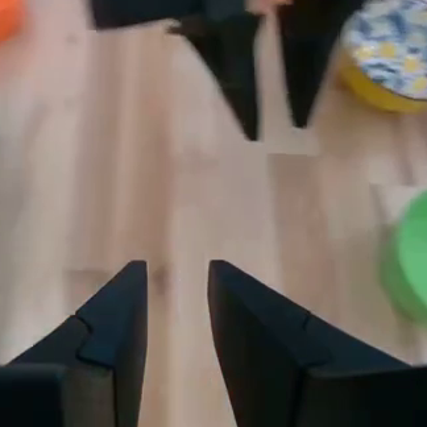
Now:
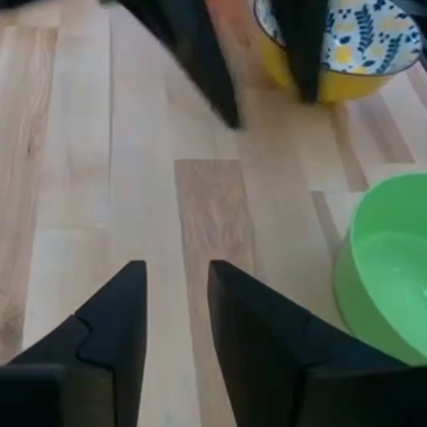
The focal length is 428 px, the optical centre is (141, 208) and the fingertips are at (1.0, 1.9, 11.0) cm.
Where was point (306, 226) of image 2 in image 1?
[365, 211]
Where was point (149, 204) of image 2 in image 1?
[250, 189]
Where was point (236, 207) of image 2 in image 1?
[314, 194]
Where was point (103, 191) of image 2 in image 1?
[216, 177]
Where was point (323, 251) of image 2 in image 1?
[376, 232]
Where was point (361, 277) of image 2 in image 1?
[402, 257]
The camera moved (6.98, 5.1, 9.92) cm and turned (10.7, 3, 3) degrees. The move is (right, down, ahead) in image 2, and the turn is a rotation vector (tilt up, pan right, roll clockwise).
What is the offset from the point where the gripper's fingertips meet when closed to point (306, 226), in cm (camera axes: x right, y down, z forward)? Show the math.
Same point in image 1: (365, 211)
Lens distortion: small
With the camera's turn undone = (365, 211) rotated by (-10.7, -3, -3) degrees = (342, 280)
Shift in y = 280 − 226 = 54 px
Pixels from centre = 280 − 208 = 72 px
Depth = (focal length × move down − pixels from centre × move ahead) ÷ shift = (428 × 5.1 − 72 × 9.92) ÷ 54 = (2182.8 − 714.24) ÷ 54 = 1468.56 ÷ 54 = 27.2 cm
Right of the camera = (x − centre x) × depth ÷ focal length = (306 − 141) × 27.2 ÷ 428 = 10.5 cm
Down from the camera = (y − centre y) × depth ÷ focal length = (226 − 208) × 27.2 ÷ 428 = 1.1 cm
From the fingertips = (right, down, depth) − fingertips = (10.5, 1.1, 27.2) − (1.0, 1.9, 11.0) = (9.5, -0.8, 16.2) cm
Would closing now pinch that exact spot? no
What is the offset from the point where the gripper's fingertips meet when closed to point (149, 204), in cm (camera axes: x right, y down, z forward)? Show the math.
Same point in image 1: (250, 189)
Lens distortion: small
With the camera's turn undone = (250, 189) rotated by (-10.7, -3, -3) degrees = (228, 264)
Shift in x = 228 − 149 = 79 px
Pixels from centre = 228 − 141 = 87 px
Depth = (focal length × move right − pixels from centre × move ahead) ÷ shift = (428 × 6.98 − 87 × 9.92) ÷ 79 = (2987.44 − 863.04) ÷ 79 = 2124.4 ÷ 79 = 26.9 cm
Right of the camera = (x − centre x) × depth ÷ focal length = (149 − 141) × 26.9 ÷ 428 = 0.5 cm
Down from the camera = (y − centre y) × depth ÷ focal length = (204 − 208) × 26.9 ÷ 428 = -0.3 cm
From the fingertips = (right, down, depth) − fingertips = (0.5, -0.3, 26.9) − (1.0, 1.9, 11.0) = (-0.5, -2.2, 15.9) cm
Would closing now pinch that exact spot? no
